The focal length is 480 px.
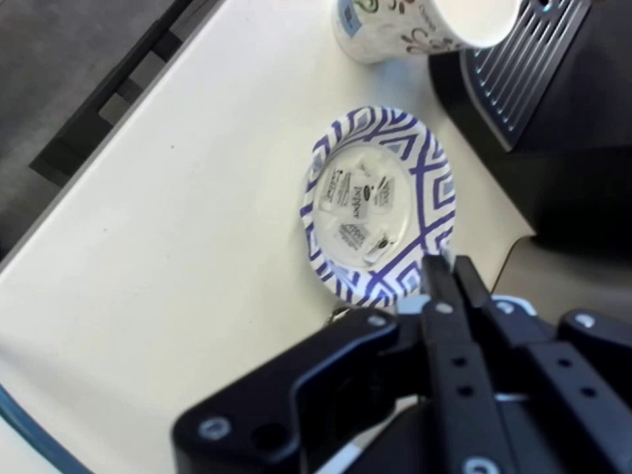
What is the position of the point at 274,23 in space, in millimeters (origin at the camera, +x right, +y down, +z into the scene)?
(-28, -148, 339)

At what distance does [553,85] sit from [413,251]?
0.219m

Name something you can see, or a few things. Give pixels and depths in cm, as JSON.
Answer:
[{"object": "blue-and-white bowl", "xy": [436, 187], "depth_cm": 39.6}]

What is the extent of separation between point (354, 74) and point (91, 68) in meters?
0.857

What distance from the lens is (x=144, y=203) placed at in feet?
0.999

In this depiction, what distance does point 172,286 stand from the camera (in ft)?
1.044

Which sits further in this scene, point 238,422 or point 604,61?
point 604,61

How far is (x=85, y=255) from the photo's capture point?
29.1 cm

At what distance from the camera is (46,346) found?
285 millimetres

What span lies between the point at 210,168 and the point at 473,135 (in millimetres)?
246

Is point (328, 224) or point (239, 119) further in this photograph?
point (328, 224)

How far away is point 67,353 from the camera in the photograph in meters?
0.291

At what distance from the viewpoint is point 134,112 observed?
0.982 ft

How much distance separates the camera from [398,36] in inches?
12.37

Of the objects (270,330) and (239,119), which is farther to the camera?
(270,330)

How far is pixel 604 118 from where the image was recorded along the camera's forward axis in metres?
0.374

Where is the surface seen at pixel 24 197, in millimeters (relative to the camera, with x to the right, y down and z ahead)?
(-566, -78, 998)

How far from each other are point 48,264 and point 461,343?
254 mm
